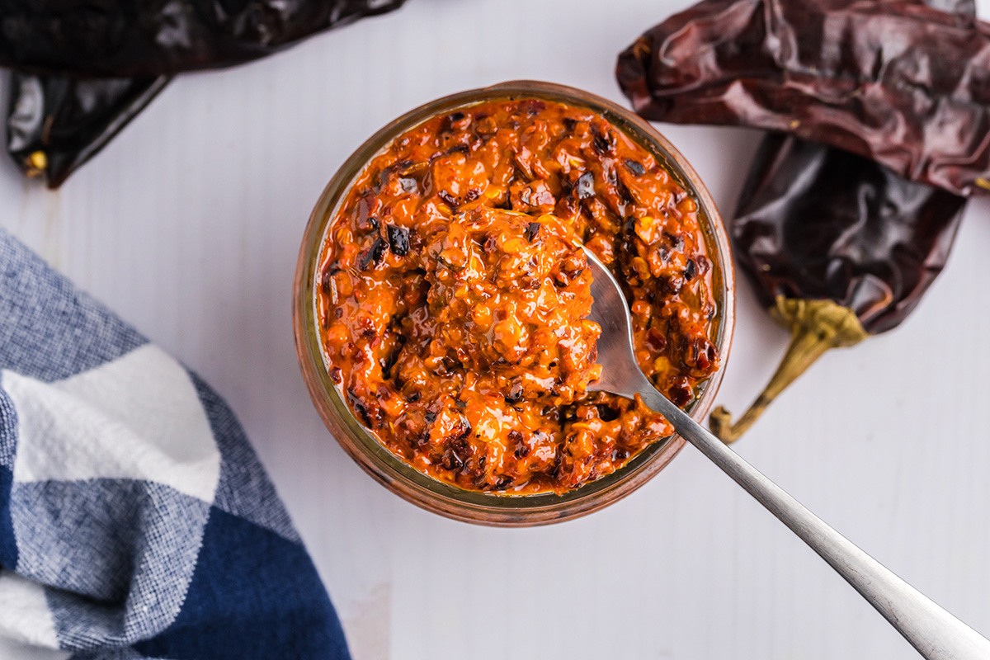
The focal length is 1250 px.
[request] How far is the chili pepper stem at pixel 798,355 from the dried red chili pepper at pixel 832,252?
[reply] 2.3 cm
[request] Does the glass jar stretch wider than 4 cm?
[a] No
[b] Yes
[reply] b
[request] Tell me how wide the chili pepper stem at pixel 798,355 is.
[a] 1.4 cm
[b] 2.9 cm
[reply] a
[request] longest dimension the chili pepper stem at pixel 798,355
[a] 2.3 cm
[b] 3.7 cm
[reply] b
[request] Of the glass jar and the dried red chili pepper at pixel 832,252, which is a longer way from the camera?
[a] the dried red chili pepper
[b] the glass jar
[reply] a
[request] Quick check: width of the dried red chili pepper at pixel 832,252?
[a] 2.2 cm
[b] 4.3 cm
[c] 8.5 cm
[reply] b
